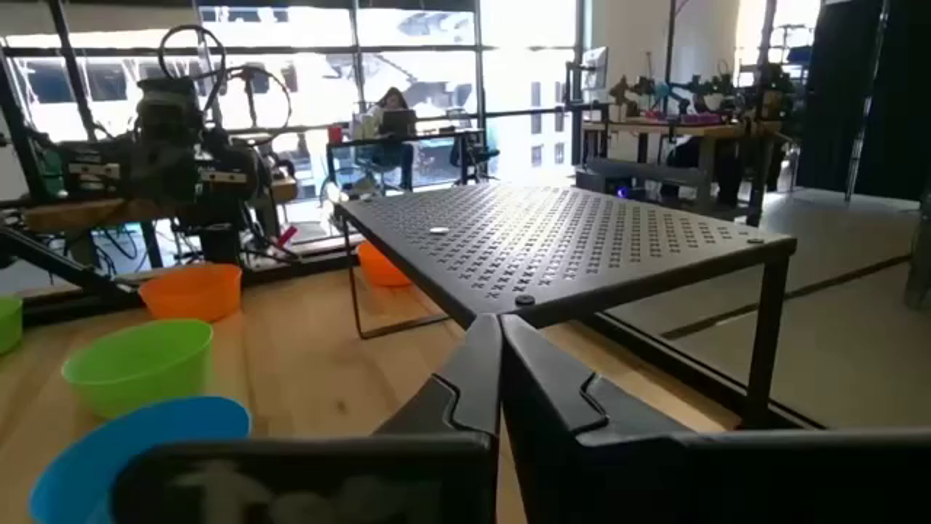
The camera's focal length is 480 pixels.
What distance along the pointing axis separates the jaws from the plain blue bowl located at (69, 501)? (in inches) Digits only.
4.9

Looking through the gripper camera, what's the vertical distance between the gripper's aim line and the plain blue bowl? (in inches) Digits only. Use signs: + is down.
+7.4

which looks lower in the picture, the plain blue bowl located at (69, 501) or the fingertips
the plain blue bowl located at (69, 501)

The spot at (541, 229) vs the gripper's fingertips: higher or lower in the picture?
higher

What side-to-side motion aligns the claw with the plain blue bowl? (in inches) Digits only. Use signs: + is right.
-10.1

